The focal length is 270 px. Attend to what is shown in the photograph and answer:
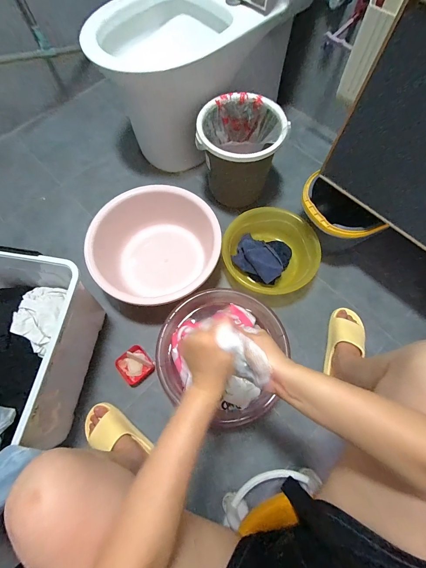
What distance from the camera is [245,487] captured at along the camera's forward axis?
61.4cm

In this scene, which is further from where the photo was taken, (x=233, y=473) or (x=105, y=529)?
(x=233, y=473)

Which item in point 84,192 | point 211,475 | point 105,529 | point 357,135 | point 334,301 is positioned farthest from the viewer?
point 84,192

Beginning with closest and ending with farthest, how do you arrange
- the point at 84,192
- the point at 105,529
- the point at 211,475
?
the point at 105,529 < the point at 211,475 < the point at 84,192

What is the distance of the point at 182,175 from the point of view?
1032 mm

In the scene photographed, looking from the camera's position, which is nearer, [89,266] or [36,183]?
[89,266]

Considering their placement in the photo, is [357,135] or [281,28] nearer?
[357,135]

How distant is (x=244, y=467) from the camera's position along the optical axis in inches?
27.49

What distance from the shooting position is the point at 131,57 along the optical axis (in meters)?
0.740

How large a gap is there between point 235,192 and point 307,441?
0.793 meters

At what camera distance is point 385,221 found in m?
0.671

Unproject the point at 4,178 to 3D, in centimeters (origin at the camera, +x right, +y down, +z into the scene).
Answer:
(-82.9, -41.7, 105.6)

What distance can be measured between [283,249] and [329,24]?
2.438 feet

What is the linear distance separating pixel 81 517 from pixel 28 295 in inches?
22.34

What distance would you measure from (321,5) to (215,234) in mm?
802

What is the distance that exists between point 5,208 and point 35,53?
1.827 feet

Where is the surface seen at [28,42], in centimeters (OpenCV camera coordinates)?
(-69.2, -90.6, 99.6)

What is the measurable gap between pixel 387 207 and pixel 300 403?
0.573m

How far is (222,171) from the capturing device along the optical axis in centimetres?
91.2

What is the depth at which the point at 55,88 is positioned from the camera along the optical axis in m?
1.106

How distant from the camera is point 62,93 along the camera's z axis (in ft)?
3.700

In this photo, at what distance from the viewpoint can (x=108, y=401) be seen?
29.58 inches

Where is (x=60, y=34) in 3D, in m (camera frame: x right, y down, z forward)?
(-0.581, -0.950, 1.012)
